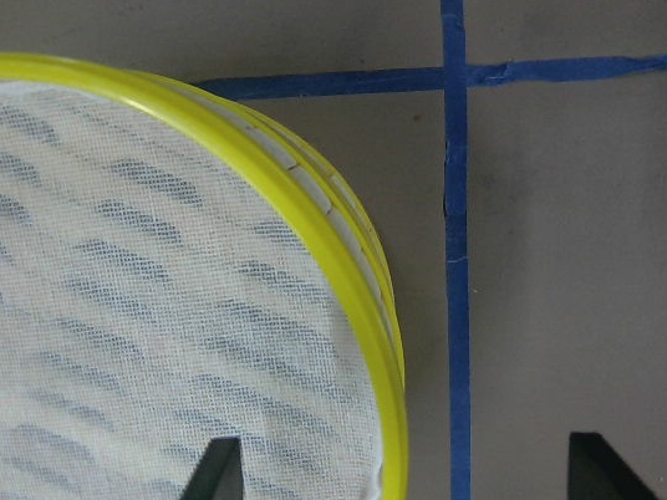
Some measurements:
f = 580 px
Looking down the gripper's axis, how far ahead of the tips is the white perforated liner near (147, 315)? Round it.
About 4 centimetres.
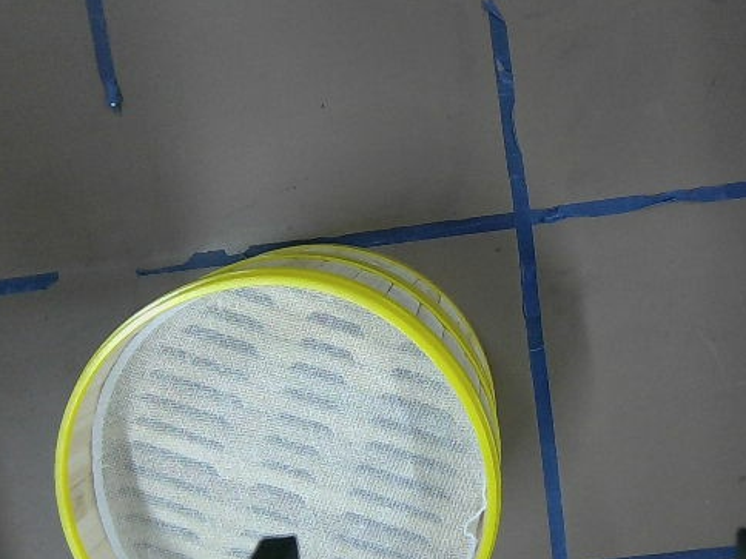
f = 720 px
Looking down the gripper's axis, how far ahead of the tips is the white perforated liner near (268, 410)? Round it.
About 22 centimetres.
